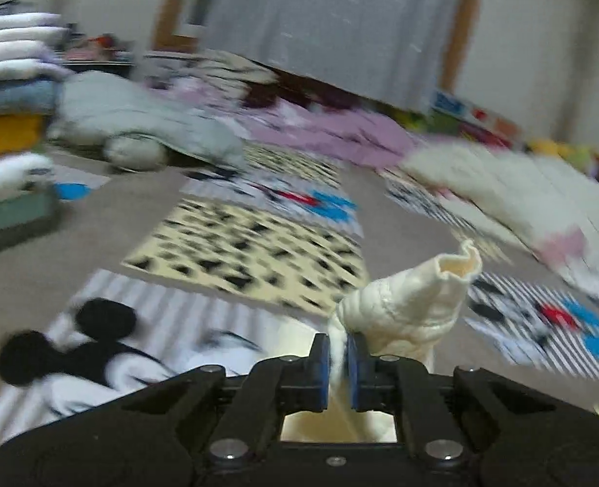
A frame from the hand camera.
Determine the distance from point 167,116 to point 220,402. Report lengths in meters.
About 0.770 m.

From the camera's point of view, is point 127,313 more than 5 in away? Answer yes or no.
Yes.

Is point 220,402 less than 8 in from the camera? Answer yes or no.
Yes.

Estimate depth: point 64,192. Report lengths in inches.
About 20.2 in.

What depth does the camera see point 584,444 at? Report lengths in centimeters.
About 4.5 cm.

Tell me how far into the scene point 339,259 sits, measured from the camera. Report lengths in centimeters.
About 52.4 cm.

